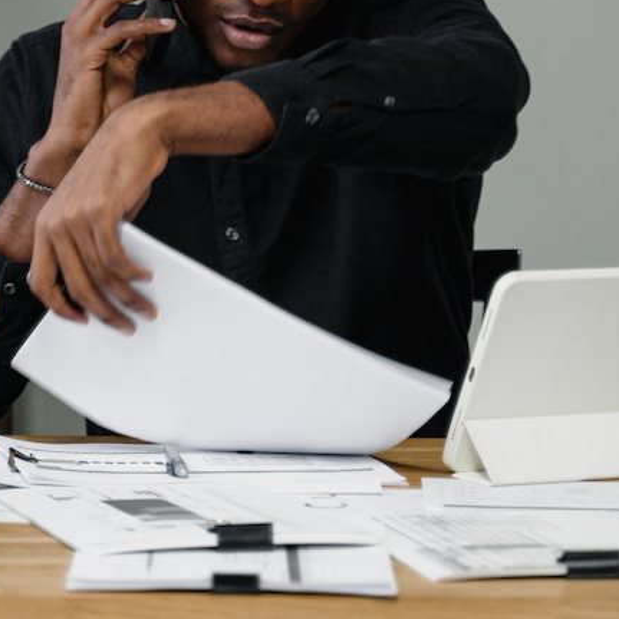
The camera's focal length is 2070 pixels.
From the camera, how far is the document with chart located at (180, 517)? I need it in meters. Reply in plain English.
Roughly 1.38 meters.
Distance of the paper with text located at (229, 371) from the lens? I need it in meters. Reply in plain English.
Estimated at 1.56 meters.
Estimate the camera's range to the tablet. I need it in meters. Reply in plain English.
That's 1.65 meters.
I'm trying to figure out if the spot at pixel (412, 207) or the spot at pixel (293, 438) is closer to the camera. Which? Reply in plain English.
The spot at pixel (293, 438), I think.
